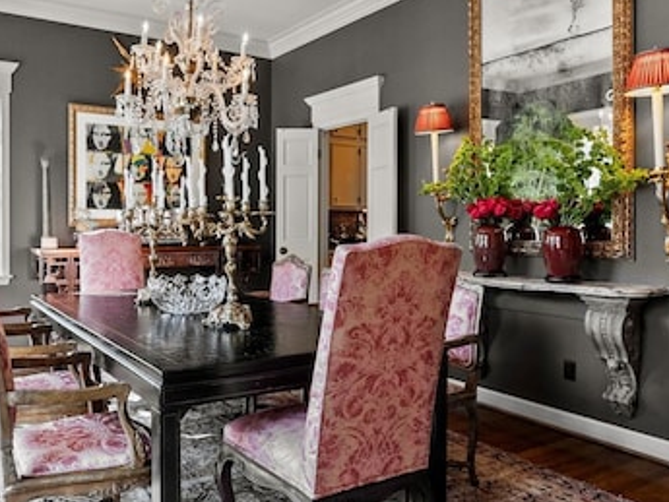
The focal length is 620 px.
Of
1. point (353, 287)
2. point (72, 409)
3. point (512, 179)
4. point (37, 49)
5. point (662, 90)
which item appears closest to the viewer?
point (353, 287)

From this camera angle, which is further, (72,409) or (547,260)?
(547,260)

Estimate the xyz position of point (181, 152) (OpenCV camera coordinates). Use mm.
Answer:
(-1243, -799, 4885)

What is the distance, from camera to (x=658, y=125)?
10.8ft

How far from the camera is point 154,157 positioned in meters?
5.29

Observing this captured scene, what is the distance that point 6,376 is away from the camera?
1.76 metres

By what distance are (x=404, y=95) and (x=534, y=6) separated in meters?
1.18

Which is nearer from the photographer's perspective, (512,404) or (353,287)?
(353,287)

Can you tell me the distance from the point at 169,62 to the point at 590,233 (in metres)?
2.47

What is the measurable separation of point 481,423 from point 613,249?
1.25m

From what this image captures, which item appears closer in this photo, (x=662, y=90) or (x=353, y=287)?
(x=353, y=287)

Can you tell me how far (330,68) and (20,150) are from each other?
2.79 metres

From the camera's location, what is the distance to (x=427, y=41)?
4.68 metres

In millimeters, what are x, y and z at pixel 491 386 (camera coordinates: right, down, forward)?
(994, 881, 4284)

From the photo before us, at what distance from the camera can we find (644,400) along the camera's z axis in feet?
11.5

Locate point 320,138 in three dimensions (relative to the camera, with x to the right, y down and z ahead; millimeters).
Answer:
(-150, -1060, 5879)

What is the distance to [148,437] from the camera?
6.74ft

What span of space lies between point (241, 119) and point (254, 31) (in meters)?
3.20

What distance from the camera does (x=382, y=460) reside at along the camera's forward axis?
1901 mm

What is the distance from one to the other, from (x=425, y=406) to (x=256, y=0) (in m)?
4.19

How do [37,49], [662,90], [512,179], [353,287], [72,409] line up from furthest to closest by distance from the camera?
[37,49] > [512,179] > [662,90] > [72,409] > [353,287]

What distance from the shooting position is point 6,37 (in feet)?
15.7

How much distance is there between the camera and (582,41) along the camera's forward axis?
3.71 metres
